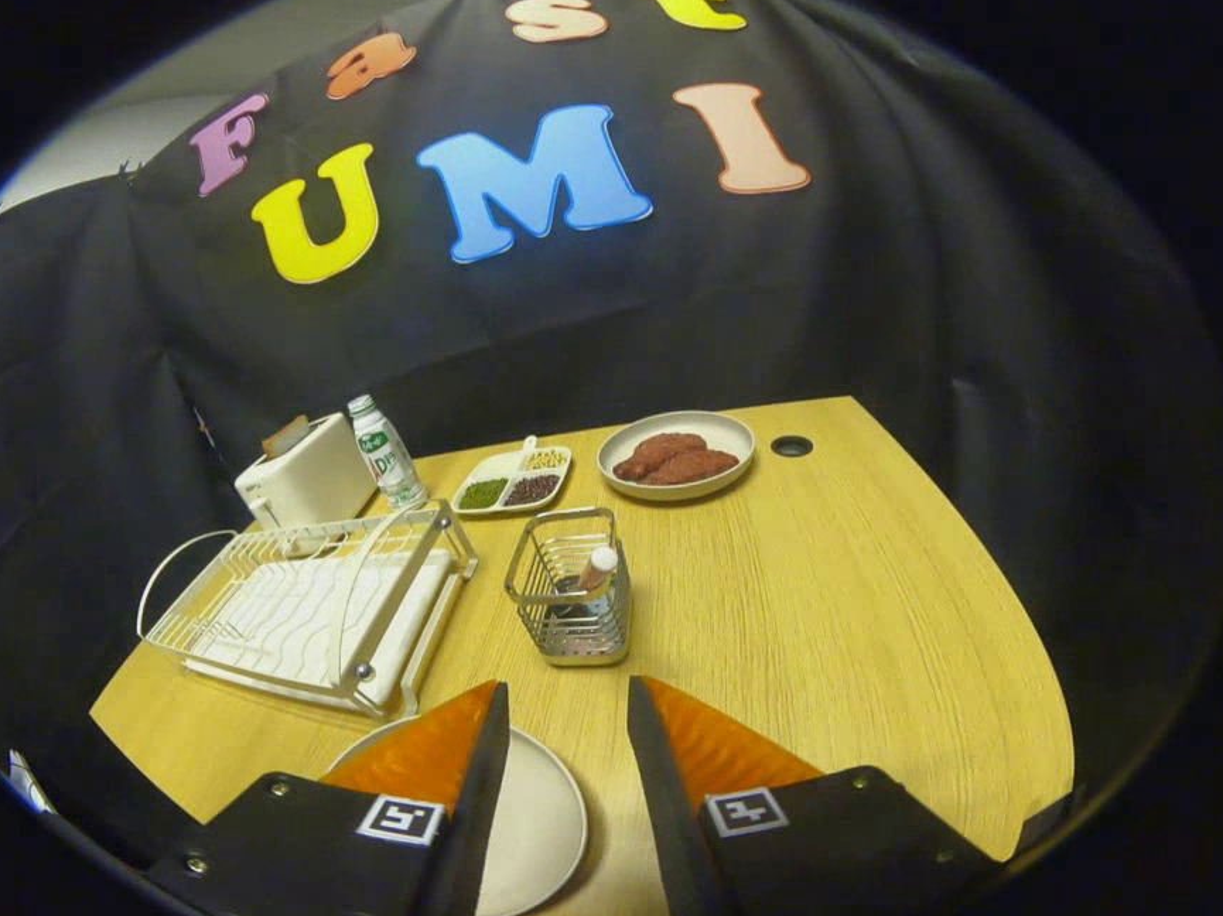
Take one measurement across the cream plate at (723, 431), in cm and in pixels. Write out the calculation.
Physical size ≈ 20.9 cm
Edge pixels: (598, 464), (754, 447)
Size in the image = √((754 - 598)² + (464 - 447)²) = 157 px
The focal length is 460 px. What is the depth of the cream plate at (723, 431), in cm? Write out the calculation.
Depth = focal length · physical size / size in the image = 460 · 20.9 / 157 = 61.2 cm
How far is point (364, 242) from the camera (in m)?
0.659
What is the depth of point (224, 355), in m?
0.802
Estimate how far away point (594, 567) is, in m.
0.293
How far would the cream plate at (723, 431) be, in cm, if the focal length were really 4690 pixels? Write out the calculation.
Depth = focal length · physical size / size in the image = 4690 · 20.9 / 157 = 624.3 cm
